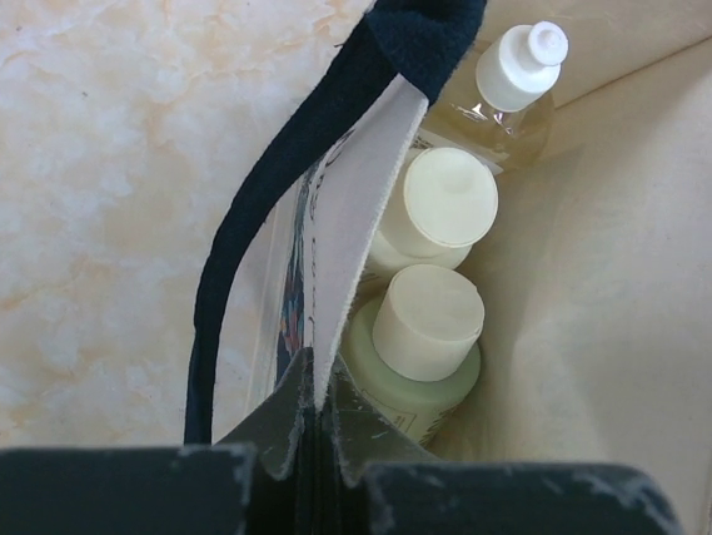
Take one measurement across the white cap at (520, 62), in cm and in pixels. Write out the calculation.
Physical span: about 3.0 cm
Opposite edges: (497, 39), (548, 90)
Span in the image = sqrt((548 - 497)^2 + (90 - 39)^2) = 72 px
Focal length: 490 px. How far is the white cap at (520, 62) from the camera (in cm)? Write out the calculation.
Distance = focal length * physical span / span in the image = 490 * 3.0 / 72 = 20.4 cm
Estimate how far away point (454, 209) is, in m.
0.214
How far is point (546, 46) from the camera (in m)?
0.190
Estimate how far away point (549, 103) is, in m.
0.237
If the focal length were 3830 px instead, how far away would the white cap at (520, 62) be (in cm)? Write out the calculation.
Distance = focal length * physical span / span in the image = 3830 * 3.0 / 72 = 159.6 cm
